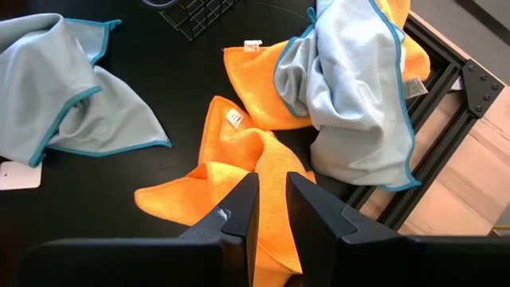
<question>How far left/right must the TCP travel to sit in line with the blue-grey towel located at 358,96? In cm, please.</question>
<answer>9.5 centimetres right</answer>
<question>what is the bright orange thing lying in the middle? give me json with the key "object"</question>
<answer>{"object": "cloth"}</answer>
<question>How much more forward travel do the fingers need to be level with the blue-grey towel located at 358,96? In cm, please.</question>
<answer>Approx. 16.6 centimetres</answer>
<question>For the gripper to line up with the blue-grey towel located at 358,96, what vertical move in the end effector's frame is needed? In cm, please.</question>
<answer>0.8 centimetres up</answer>
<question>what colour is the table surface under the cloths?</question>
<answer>the table surface is black.</answer>
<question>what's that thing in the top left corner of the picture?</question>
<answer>a light grey cloth with blue edging</answer>
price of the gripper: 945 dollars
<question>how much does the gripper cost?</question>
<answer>the gripper costs 945 dollars.</answer>
